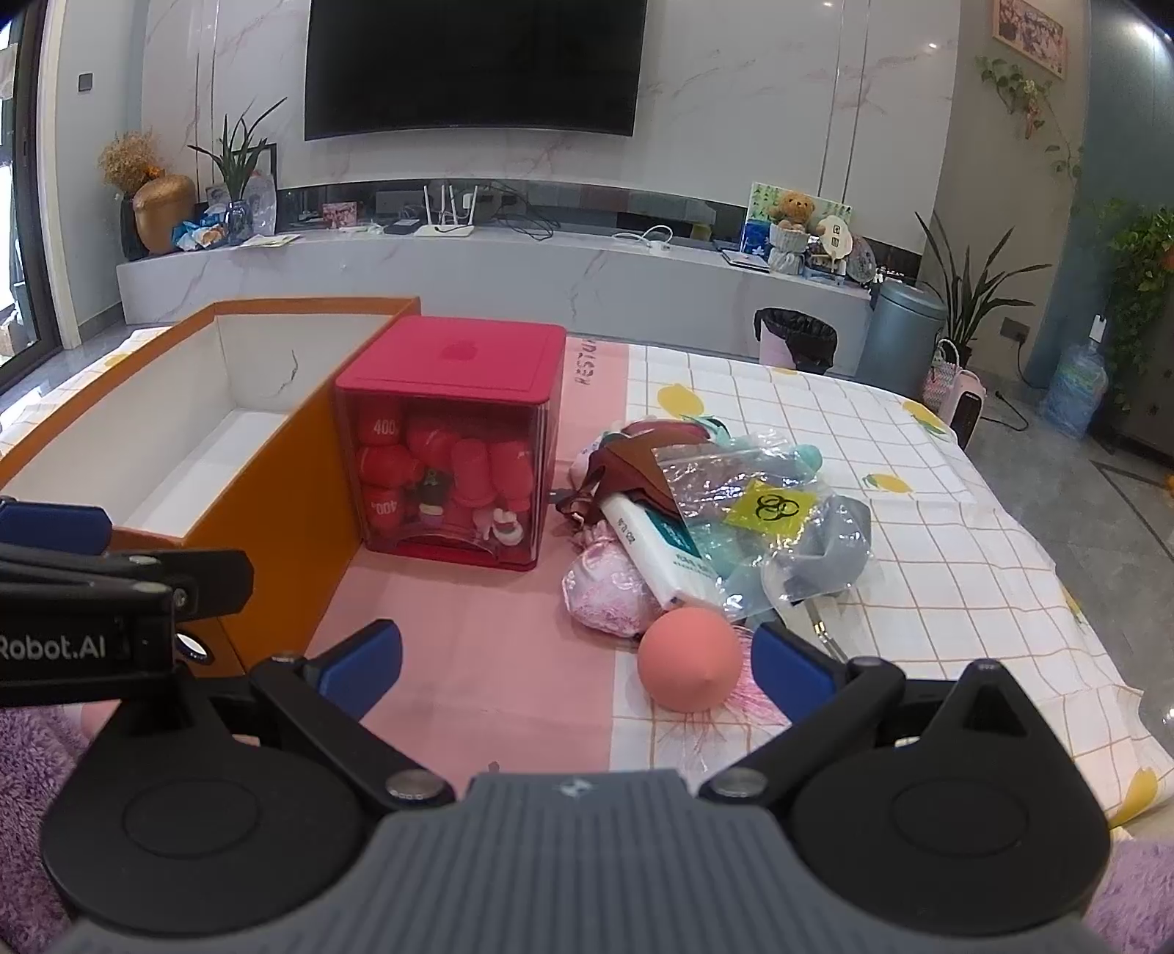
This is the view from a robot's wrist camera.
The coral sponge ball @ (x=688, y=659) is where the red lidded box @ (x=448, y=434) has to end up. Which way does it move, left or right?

right

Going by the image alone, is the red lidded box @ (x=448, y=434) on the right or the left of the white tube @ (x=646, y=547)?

left

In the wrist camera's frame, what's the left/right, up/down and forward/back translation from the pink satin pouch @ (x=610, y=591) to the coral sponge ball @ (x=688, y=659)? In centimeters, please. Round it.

right 4, then down 3, then back 4

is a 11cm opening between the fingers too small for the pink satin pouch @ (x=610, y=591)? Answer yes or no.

no

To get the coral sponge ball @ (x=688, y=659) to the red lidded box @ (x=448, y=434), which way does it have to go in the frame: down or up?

up

